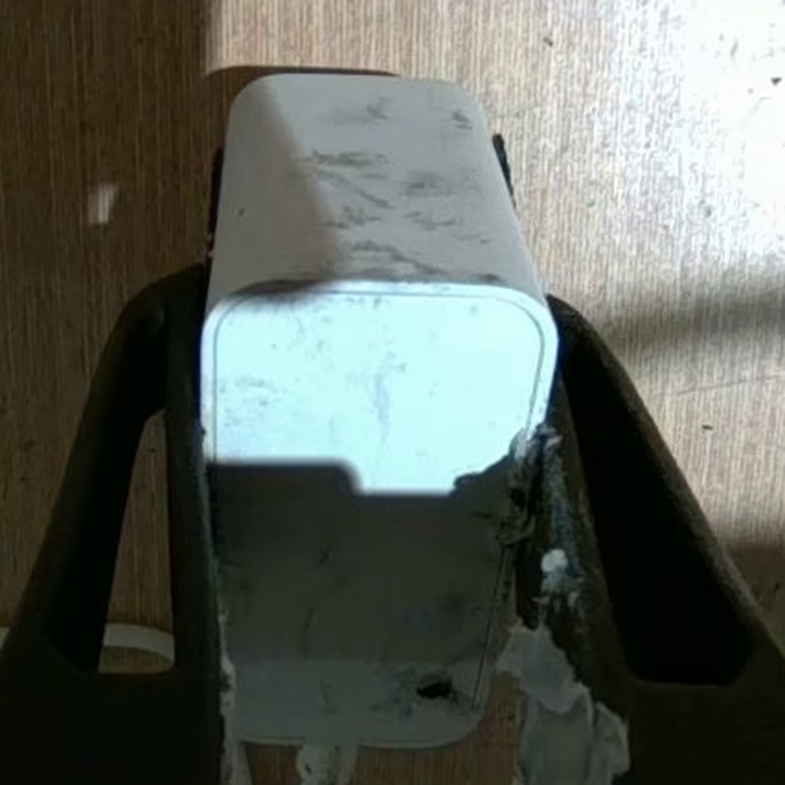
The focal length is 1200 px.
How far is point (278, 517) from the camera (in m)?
0.106
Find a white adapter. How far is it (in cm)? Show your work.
Pixel: (381, 331)
Edge pixels: (201, 404), (543, 416)
Size in the image = √((543 − 201)² + (416 − 404)²) = 342 px
Physical size ≈ 2.9 cm
Distance from the camera = focal length × physical size ÷ size in the image = 1200 × 2.9 ÷ 342 = 10.2 cm
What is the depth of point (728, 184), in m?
0.159
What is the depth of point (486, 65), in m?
0.155
